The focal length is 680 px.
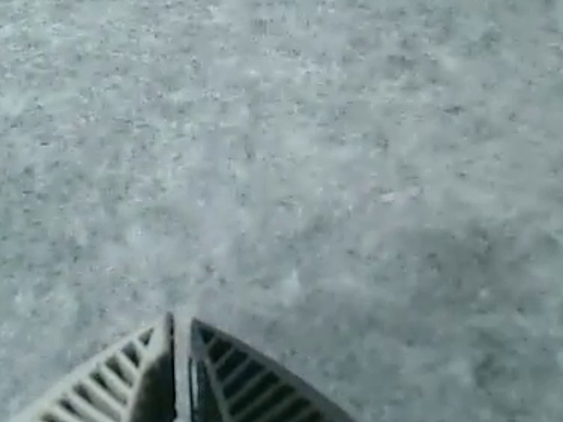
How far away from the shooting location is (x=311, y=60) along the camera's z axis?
200mm

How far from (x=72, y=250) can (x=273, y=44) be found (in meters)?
0.085

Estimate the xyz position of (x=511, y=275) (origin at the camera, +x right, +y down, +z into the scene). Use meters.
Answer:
(0.057, 0.016, 0.170)

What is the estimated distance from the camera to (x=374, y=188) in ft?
0.592

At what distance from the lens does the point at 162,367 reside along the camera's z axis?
0.374 feet

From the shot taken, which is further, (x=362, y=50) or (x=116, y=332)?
(x=362, y=50)

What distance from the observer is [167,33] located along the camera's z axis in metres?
0.202

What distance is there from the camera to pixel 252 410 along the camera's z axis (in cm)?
10.0

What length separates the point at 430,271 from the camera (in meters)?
0.170

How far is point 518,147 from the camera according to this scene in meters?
0.188

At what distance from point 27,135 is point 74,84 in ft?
0.067

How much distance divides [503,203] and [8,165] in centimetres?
13.1

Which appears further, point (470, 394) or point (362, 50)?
point (362, 50)

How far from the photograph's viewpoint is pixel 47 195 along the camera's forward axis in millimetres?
175

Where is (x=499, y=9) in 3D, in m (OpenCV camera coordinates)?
(0.066, -0.061, 0.212)

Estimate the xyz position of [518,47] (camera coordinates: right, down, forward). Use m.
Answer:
(0.069, -0.048, 0.205)

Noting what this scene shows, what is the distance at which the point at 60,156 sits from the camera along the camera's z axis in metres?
0.181

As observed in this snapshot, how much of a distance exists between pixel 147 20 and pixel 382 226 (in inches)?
3.73

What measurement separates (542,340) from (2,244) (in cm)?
13.4
